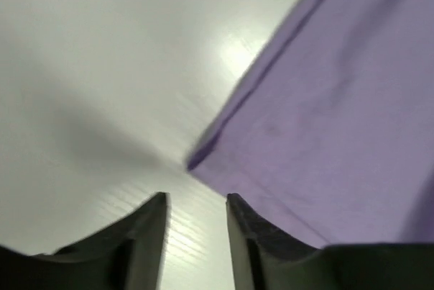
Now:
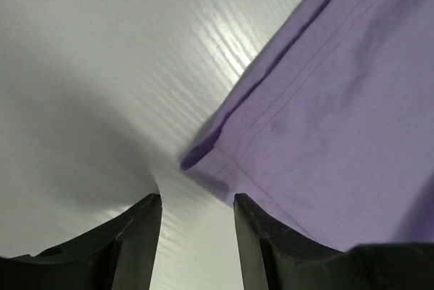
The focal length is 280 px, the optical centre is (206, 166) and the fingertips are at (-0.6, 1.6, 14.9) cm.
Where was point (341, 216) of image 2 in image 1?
[342, 208]
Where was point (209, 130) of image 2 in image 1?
[210, 135]
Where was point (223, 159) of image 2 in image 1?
[224, 161]
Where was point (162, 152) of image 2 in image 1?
[169, 156]
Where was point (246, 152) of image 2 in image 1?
[244, 153]
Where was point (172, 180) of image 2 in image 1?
[179, 180]
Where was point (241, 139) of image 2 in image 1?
[238, 142]
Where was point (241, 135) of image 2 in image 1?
[238, 139]
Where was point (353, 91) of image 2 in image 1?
[339, 94]
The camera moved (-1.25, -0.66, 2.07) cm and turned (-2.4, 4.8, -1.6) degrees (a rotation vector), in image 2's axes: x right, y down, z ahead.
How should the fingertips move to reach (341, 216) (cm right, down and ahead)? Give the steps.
Match in image 1: (342, 208)
Lens distortion: small
Corrected for the turn = (342, 208) rotated by (2.4, -4.8, 1.6) degrees = (312, 198)
Shift in x = 312 - 341 = -29 px
Pixels from centre = 312 - 206 = 106 px
Depth = (focal length × move right - pixels from centre × move ahead) / shift = (280 × (-1.25) - 106 × 2.07) / (-29) = (-350 - 219.42) / (-29) = -569.42 / (-29) = 19.6 cm
Right of the camera ≈ 9.6 cm
Down from the camera ≈ 3.5 cm
From the fingertips = (right, down, depth) - fingertips = (9.6, 3.5, 19.6) - (-0.6, 1.6, 14.9) = (10.2, 1.9, 4.7) cm
Between the fingers? no
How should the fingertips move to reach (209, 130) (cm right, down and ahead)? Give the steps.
Match in image 1: (210, 135)
Lens distortion: small
Corrected for the turn = (210, 135) rotated by (2.4, -4.8, 1.6) degrees = (188, 123)
Shift in x = 188 - 209 = -21 px
Pixels from centre = 188 - 206 = -18 px
Depth = (focal length × move right - pixels from centre × move ahead) / shift = (280 × (-1.25) - (-18) × 2.07) / (-21) = (-350 - (-37.26)) / (-21) = -312.74 / (-21) = 14.9 cm
Right of the camera = (x - centre x) × depth / focal length = (209 - 206) × 14.9 / 280 = 0.2 cm
Down from the camera = (y - centre y) × depth / focal length = (130 - 166) × 14.9 / 280 = -1.9 cm
From the fingertips = (right, down, depth) - fingertips = (0.2, -1.9, 14.9) - (-0.6, 1.6, 14.9) = (0.8, -3.5, 0.0) cm
Between the fingers? no
